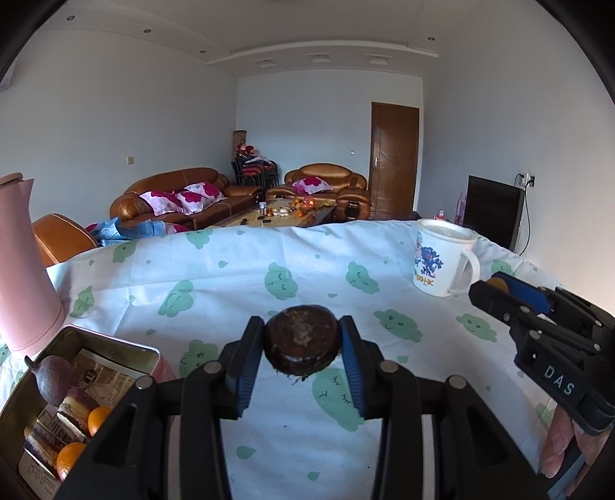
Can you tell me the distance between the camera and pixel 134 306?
0.861 ft

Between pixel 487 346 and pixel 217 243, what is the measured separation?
0.395 meters

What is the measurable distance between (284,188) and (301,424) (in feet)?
11.442

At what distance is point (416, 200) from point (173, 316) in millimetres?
4464

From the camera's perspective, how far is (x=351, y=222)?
1.369ft

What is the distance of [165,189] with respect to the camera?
2343mm

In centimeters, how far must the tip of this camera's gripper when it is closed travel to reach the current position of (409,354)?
14.6

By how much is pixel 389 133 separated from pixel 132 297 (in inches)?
173.75

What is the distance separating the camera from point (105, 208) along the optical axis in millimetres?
1835

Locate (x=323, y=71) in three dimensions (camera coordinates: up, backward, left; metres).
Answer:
(3.545, -3.266, -0.410)

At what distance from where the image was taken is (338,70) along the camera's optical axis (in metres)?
3.193

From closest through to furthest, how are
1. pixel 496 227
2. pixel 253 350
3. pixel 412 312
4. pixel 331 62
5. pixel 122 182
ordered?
pixel 253 350, pixel 412 312, pixel 496 227, pixel 122 182, pixel 331 62

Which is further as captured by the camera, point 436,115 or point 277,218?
point 436,115

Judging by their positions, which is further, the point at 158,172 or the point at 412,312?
the point at 158,172

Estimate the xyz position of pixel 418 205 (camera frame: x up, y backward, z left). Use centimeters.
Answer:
(106.4, -384.9, -215.9)

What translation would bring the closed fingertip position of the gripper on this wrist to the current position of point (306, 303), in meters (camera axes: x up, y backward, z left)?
(-0.016, -0.163, -0.007)

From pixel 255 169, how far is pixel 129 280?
12.551ft

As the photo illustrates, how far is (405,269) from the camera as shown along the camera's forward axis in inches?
14.62

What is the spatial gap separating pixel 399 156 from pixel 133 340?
4444 millimetres

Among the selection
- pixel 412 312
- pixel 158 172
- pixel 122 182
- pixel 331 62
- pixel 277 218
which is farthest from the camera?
pixel 331 62

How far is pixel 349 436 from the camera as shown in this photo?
0.445 feet

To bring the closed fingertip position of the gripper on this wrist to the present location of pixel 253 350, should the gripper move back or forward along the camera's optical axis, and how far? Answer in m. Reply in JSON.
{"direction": "back", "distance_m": 0.038}

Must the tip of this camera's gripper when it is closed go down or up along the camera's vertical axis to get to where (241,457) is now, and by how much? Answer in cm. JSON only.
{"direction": "down", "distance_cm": 9.9}

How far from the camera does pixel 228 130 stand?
3.839 m

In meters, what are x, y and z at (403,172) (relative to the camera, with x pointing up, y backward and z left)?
(1.647, -3.746, -1.856)

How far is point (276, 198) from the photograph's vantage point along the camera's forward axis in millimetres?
3295
